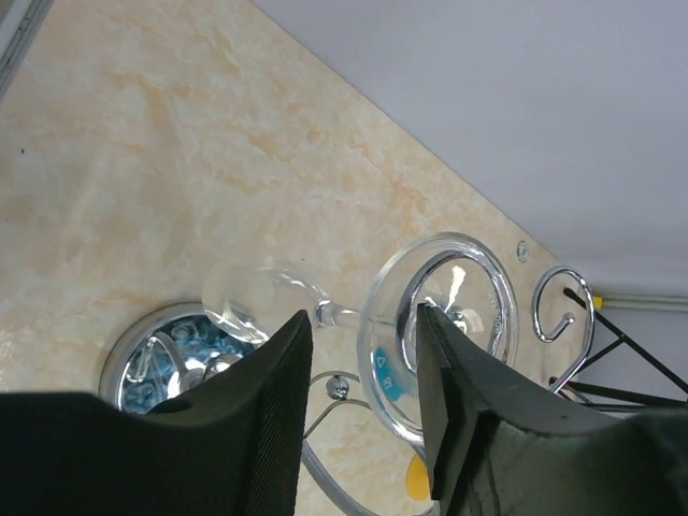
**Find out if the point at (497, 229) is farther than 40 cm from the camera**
yes

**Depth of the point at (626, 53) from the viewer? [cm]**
roughly 41.7 cm

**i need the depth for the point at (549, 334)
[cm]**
roughly 92.6 cm

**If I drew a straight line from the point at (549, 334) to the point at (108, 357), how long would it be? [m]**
roughly 0.816 m

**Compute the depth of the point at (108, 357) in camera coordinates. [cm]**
roughly 40.3 cm

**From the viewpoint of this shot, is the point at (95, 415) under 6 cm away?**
yes

